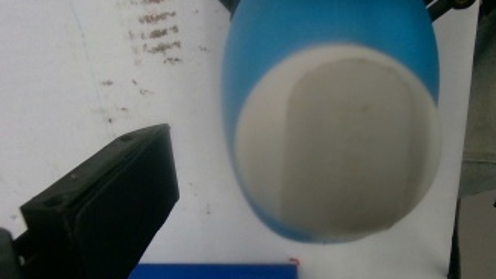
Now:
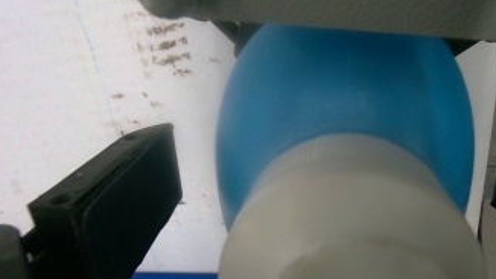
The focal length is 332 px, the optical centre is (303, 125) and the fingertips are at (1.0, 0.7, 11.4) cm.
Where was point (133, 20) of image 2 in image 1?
[125, 8]
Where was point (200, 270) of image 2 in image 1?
[186, 262]
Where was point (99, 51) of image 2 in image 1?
[90, 37]
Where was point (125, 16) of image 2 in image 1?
[117, 4]
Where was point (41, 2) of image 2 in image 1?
out of view
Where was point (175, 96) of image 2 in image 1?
[165, 84]
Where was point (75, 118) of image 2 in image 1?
[62, 105]
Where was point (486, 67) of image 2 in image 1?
[460, 59]
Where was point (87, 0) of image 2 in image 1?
out of view
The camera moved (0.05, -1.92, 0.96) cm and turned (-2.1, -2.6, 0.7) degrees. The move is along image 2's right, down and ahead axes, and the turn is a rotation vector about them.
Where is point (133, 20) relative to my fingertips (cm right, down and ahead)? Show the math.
Match in image 1: (125, 8)
Lens distortion: small
With the camera's turn undone = (125, 8) rotated by (2.1, 2.6, -0.7) degrees = (140, -1)
Shift in y = -1 − 20 = -21 px
Pixels from centre = -1 − 125 = -126 px
Depth = (focal length × move down − pixels from centre × move ahead) / shift = (332 × (-1.92) − (-126) × 0.96) / (-21) = (-637.44 − (-120.96)) / (-21) = -516.48 / (-21) = 24.6 cm
Right of the camera ≈ -12.7 cm
Down from the camera ≈ -7.9 cm
Offset = (right, down, depth) − fingertips = (-12.7, -7.9, 24.6) − (1.0, 0.7, 11.4) = (-13.7, -8.6, 13.2) cm
Would the fingertips close on that exact spot? no
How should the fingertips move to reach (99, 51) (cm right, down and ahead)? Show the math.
Match in image 1: (90, 37)
Lens distortion: small
With the camera's turn undone = (90, 37) rotated by (2.1, 2.6, -0.7) degrees = (108, 29)
Shift in y = 29 − 51 = -22 px
Pixels from centre = 29 − 125 = -96 px
Depth = (focal length × move down − pixels from centre × move ahead) / shift = (332 × (-1.92) − (-96) × 0.96) / (-22) = (-637.44 − (-92.16)) / (-22) = -545.28 / (-22) = 24.8 cm
Right of the camera ≈ -15.4 cm
Down from the camera ≈ -5.6 cm
Offset = (right, down, depth) − fingertips = (-15.4, -5.6, 24.8) − (1.0, 0.7, 11.4) = (-16.4, -6.3, 13.4) cm
Would the fingertips close on that exact spot? no
